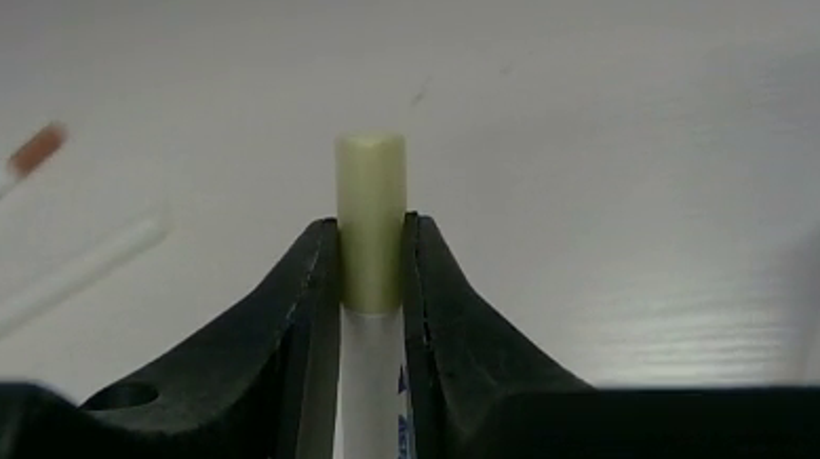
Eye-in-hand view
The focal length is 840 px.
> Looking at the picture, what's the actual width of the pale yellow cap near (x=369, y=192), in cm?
approximately 1.1 cm
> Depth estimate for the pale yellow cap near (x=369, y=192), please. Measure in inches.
approximately 5.6 in
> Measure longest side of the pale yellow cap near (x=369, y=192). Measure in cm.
approximately 3.1 cm
